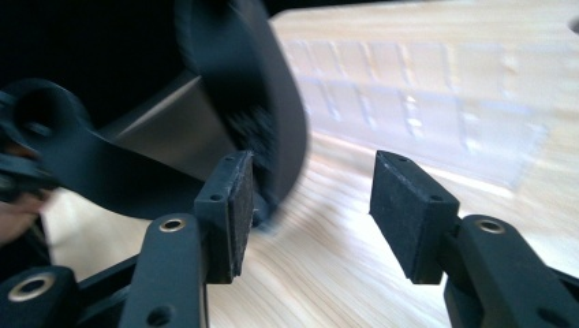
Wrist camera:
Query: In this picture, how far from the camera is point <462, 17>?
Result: It's 38.7 centimeters away.
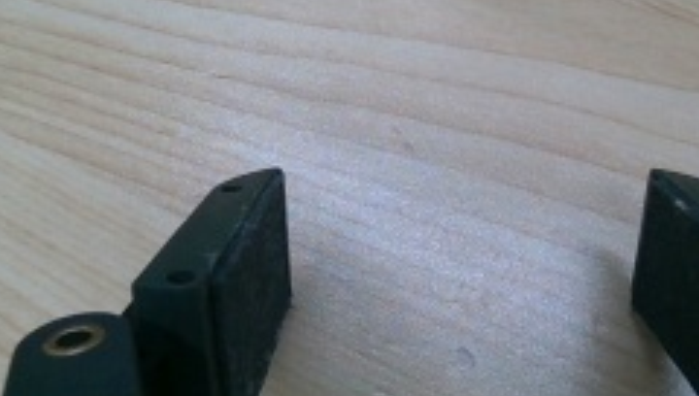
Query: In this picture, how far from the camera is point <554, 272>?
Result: It's 10.9 centimeters away.
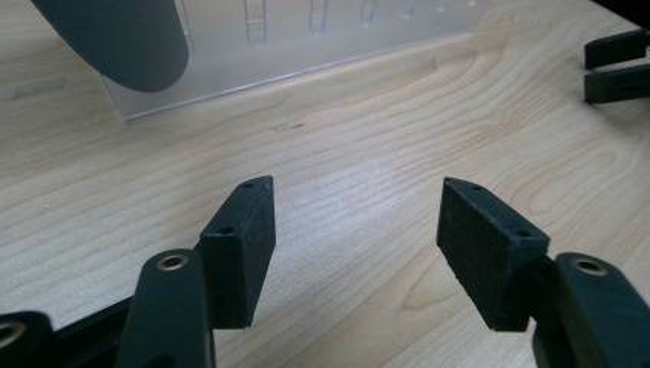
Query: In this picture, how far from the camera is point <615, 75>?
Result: It's 29.6 centimeters away.
